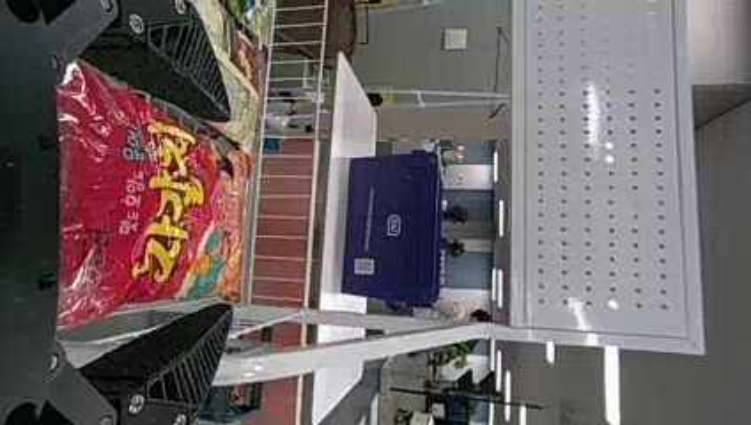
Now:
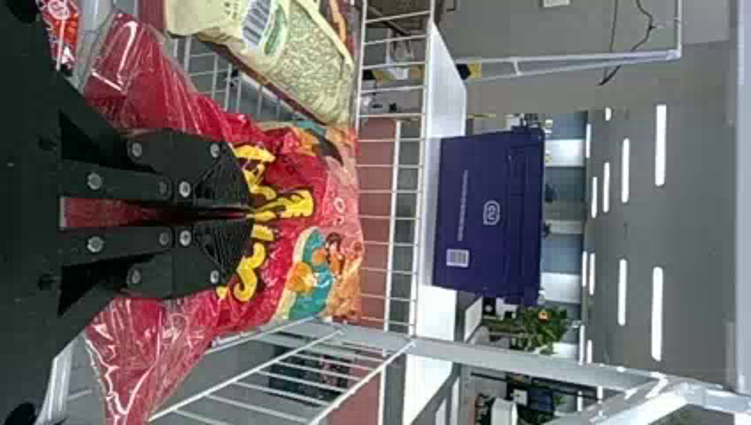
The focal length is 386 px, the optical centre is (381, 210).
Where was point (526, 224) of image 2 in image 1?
[422, 235]
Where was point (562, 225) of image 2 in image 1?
[474, 244]
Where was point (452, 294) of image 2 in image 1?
[363, 301]
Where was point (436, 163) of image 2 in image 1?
[346, 181]
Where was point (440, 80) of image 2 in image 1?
[350, 107]
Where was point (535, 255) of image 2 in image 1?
[431, 264]
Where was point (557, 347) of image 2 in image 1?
[469, 359]
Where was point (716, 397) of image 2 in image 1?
[498, 330]
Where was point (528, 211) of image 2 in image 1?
[423, 224]
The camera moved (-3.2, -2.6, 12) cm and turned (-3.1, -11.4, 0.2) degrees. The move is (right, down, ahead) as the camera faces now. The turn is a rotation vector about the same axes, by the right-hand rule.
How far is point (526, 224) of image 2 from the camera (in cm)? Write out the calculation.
In image 1: (422, 235)
Lens distortion: small
Corrected for the turn = (422, 235) rotated by (3.1, 11.4, -0.2) degrees = (502, 214)
Shift in x = 502 - 526 = -24 px
Pixels from centre = 502 - 381 = 121 px
Depth = (focal length * move right - pixels from centre * move ahead) / shift = (386 * (-3.2) - 121 * 12) / (-24) = (-1235.2 - 1452) / (-24) = -2687.2 / (-24) = 112.0 cm
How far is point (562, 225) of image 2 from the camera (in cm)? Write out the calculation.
In image 1: (474, 244)
Lens distortion: small
Corrected for the turn = (474, 244) rotated by (3.1, 11.4, -0.2) degrees = (560, 224)
Shift in x = 560 - 562 = -2 px, too small to triangulate
Estimated depth: about 839.5 cm
